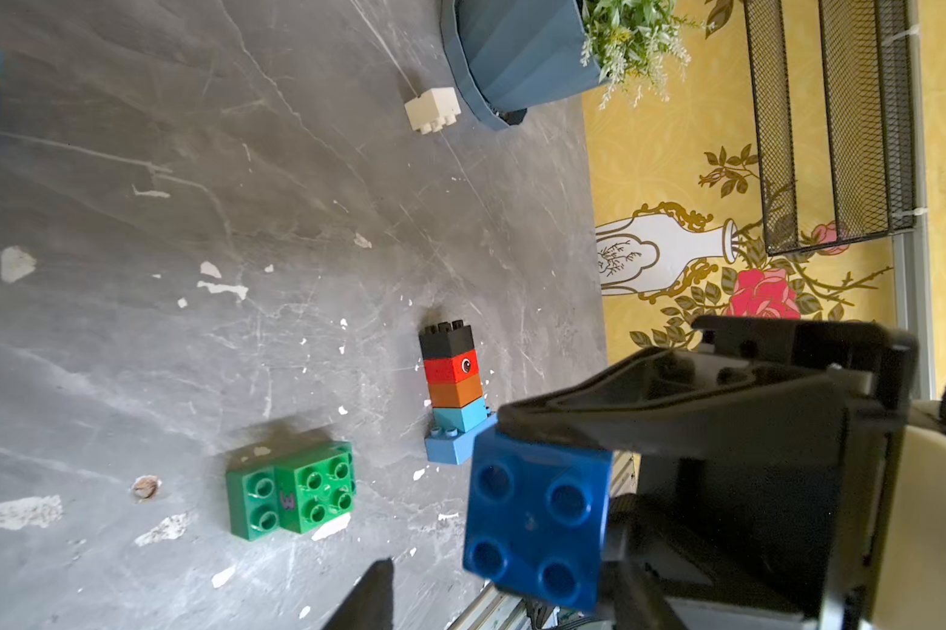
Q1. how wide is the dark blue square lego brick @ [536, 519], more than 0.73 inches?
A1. yes

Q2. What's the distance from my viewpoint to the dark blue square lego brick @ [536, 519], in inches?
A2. 3.8 inches

